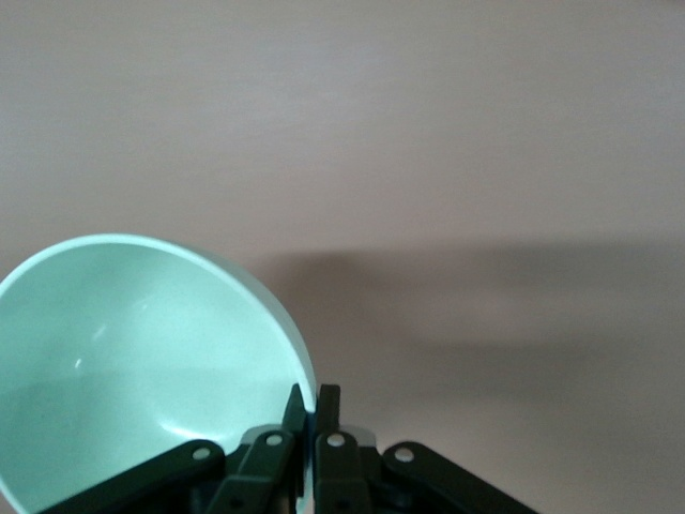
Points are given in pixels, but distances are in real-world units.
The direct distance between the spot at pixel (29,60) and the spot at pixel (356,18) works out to nine inches.
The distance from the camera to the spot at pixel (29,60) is eleven inches.
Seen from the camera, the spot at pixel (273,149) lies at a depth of eleven inches.
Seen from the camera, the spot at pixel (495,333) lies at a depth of eleven inches.
